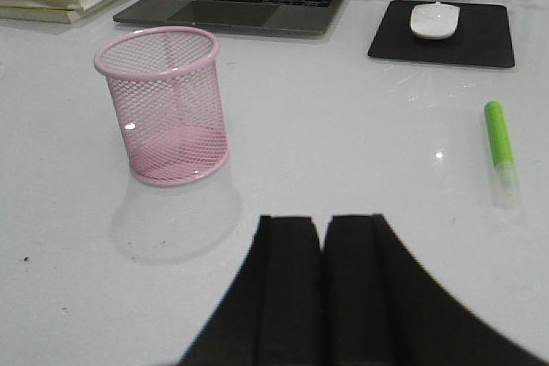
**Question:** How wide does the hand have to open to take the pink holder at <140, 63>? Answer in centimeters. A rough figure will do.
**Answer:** About 8 cm, judging by the image.

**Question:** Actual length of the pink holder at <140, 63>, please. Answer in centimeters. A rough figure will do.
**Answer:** Estimated 13 cm.

